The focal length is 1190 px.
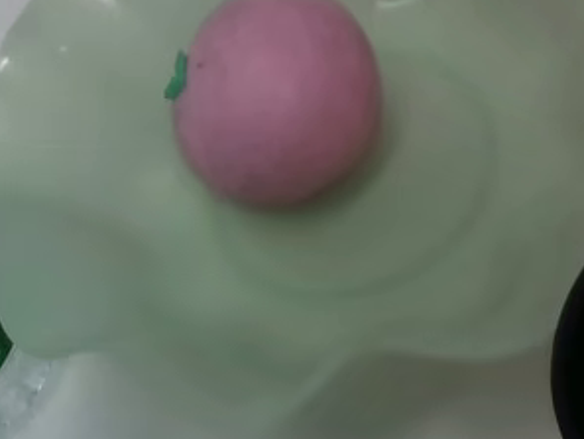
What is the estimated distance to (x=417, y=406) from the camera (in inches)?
13.21

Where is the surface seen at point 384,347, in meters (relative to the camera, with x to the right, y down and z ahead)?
(0.027, 0.037, 0.346)

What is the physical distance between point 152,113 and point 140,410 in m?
0.105

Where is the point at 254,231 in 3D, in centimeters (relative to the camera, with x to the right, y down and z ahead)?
(-1.2, 0.4, 38.1)

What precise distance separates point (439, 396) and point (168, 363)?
8.7cm

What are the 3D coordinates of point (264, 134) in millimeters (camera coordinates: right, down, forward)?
(-8, -24, 345)

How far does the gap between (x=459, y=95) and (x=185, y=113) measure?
8.7 centimetres

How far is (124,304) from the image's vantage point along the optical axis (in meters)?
0.352

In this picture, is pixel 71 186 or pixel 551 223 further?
pixel 71 186

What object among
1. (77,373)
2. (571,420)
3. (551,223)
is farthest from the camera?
(77,373)

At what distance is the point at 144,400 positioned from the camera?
1.202ft

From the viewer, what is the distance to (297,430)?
1.127 ft

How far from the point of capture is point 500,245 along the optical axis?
350 millimetres

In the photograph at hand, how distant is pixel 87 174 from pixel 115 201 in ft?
0.042

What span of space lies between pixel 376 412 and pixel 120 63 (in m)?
0.151

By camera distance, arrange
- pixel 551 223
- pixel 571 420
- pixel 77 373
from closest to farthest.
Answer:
1. pixel 571 420
2. pixel 551 223
3. pixel 77 373

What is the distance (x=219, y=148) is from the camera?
0.352 m

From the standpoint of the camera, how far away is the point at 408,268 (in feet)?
1.173

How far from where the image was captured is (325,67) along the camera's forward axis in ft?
1.136

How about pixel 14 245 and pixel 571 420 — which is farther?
pixel 14 245

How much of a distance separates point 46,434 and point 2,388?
0.022 m

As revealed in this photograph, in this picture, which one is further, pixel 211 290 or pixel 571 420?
pixel 211 290

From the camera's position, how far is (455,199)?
36.4 centimetres
